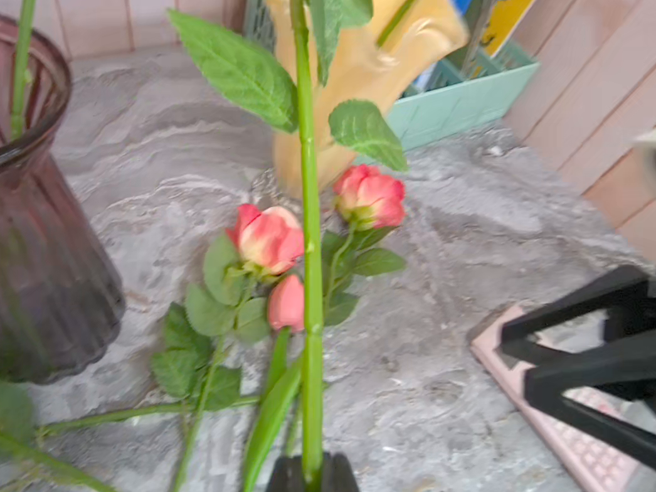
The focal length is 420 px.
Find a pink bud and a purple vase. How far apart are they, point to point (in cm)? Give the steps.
Pink bud: pixel (286, 302), depth ≈ 35.1 cm
Purple vase: pixel (18, 260), depth ≈ 21.8 cm
Difference in the image plane ≈ 13.7 cm
Depth difference = 35.1 - 21.8 = 13.3 cm
Total distance = √(difference in the image plane² + depth difference²) = √(13.7² + 13.3²) = 19.1 cm
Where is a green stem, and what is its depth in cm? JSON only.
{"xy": [18, 85], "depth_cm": 18.9}
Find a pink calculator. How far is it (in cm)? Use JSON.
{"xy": [599, 466], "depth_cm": 36.1}
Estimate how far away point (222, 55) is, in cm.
11.7
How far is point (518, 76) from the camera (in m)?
0.568
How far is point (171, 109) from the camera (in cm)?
48.8
